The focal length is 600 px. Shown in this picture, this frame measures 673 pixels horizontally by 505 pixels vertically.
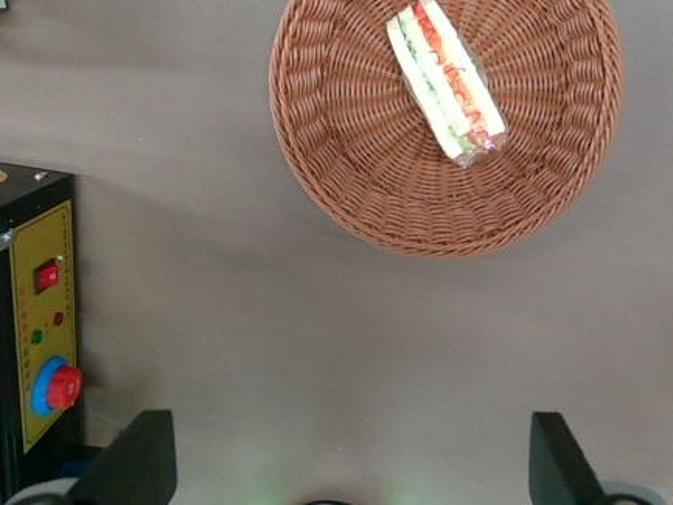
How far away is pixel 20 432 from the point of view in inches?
24.05

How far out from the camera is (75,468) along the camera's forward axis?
0.72 meters

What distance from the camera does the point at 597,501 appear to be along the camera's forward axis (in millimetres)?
106

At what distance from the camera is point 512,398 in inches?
25.70

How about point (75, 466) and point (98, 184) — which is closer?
point (98, 184)

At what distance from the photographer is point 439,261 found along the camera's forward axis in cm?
60.5

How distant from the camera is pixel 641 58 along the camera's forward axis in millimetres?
506

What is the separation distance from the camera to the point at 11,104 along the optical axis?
60.6 cm

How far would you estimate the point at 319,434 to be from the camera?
702 millimetres

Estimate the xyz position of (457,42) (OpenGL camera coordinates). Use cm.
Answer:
(9.4, 16.2, -45.3)

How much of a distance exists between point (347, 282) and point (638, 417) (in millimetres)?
356

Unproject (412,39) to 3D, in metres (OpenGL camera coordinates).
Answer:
(0.062, 0.172, -0.477)

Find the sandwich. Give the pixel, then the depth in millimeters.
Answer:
(445, 80), 448 millimeters

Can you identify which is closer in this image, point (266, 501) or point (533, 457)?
point (533, 457)

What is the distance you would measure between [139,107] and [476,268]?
363 mm

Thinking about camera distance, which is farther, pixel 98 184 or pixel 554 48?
pixel 98 184

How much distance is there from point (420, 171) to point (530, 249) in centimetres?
13.9

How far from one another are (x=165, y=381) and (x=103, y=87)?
1.056 ft

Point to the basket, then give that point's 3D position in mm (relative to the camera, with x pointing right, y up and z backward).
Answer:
(338, 111), at (2, 130, -550)
